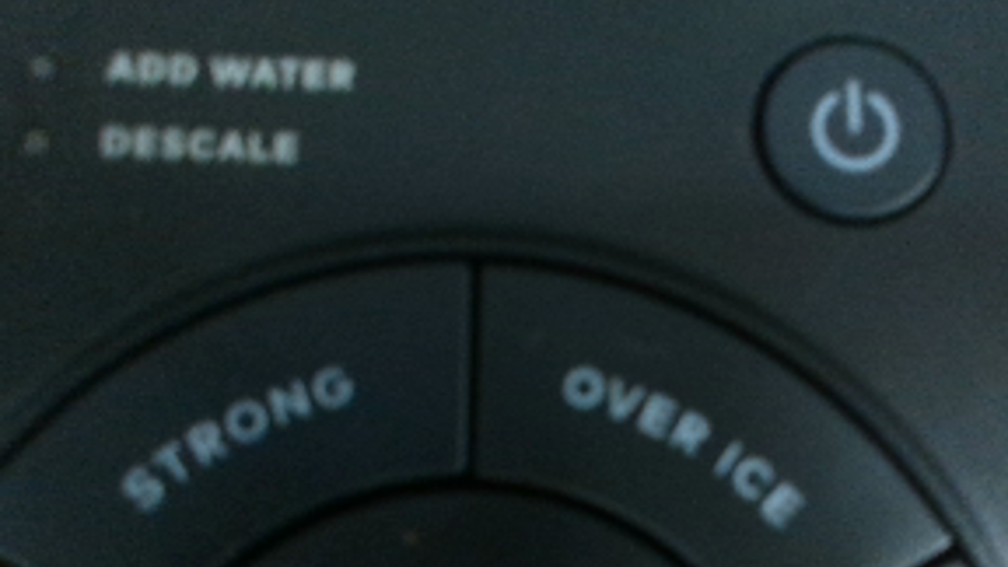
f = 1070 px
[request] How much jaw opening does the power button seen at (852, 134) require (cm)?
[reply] 1.2 centimeters.
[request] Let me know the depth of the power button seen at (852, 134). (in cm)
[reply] 6.8 centimeters.
